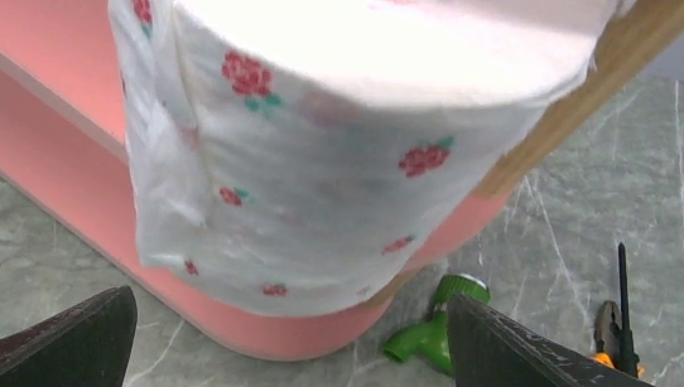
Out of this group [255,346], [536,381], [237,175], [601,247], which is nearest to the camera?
[536,381]

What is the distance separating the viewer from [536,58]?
0.342ft

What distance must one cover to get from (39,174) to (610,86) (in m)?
0.341

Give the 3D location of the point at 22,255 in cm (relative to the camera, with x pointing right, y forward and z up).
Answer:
(-21.9, 35.6, -4.2)

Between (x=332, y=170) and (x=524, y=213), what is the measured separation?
0.420 meters

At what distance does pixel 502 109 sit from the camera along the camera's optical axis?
0.098 meters

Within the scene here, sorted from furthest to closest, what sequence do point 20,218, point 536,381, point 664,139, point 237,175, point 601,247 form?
point 664,139 > point 601,247 > point 20,218 > point 237,175 > point 536,381

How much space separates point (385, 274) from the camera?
170 mm

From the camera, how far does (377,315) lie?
375 millimetres

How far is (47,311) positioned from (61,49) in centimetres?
20.5

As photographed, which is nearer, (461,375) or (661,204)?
(461,375)

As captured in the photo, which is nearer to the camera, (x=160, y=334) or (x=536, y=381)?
(x=536, y=381)

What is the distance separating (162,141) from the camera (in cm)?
11.9

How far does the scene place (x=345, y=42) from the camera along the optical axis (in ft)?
0.304

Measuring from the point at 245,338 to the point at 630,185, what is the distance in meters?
0.407

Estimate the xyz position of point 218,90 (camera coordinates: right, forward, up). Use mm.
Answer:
(-22, 97, 18)

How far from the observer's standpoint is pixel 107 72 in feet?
0.703

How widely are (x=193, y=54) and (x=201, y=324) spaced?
0.279 meters

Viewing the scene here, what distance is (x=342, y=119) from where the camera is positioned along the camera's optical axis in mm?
93

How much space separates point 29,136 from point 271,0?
0.344 metres

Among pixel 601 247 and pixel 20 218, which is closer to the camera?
pixel 20 218

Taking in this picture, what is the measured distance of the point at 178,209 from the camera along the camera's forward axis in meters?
0.132

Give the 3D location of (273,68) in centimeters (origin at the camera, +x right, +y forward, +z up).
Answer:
(-1.1, 8.8, 2.0)
